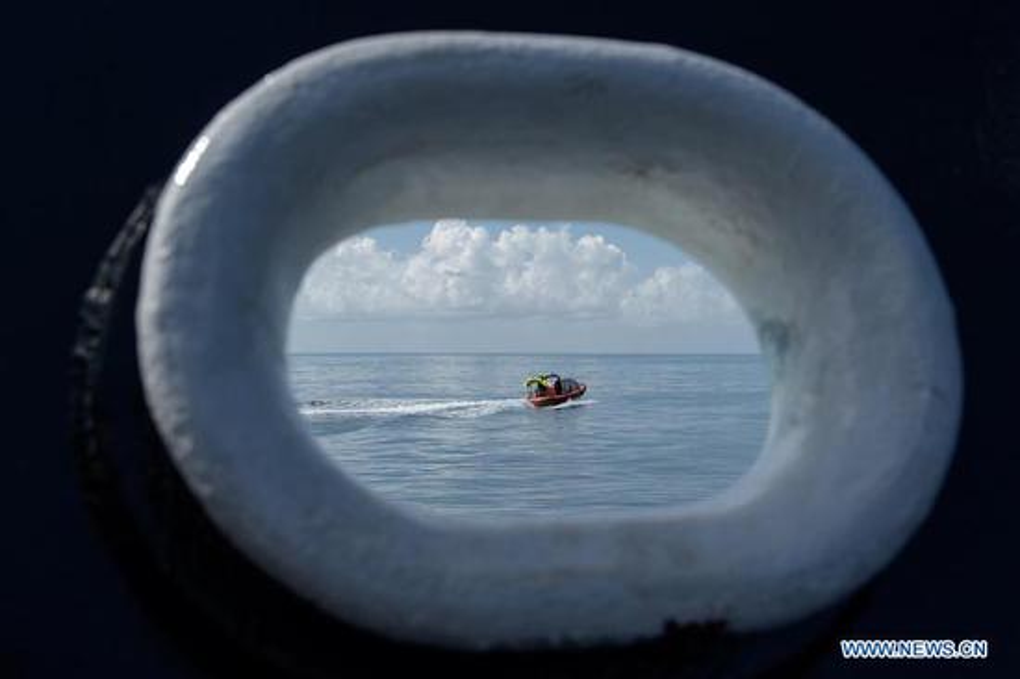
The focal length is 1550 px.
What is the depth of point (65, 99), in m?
1.144
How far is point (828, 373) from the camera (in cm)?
110.6
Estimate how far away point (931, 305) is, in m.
1.106
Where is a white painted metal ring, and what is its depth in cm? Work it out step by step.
Location: (555, 167)
Opposite edges: (149, 262), (956, 396)
Span in pixels = √((956 - 149)² + (396 - 262)²) = 818 px
Real span ≈ 58.0 cm
Distance = focal length · real span / span in pixels = 1550 · 58.0 / 818 = 109.9 cm
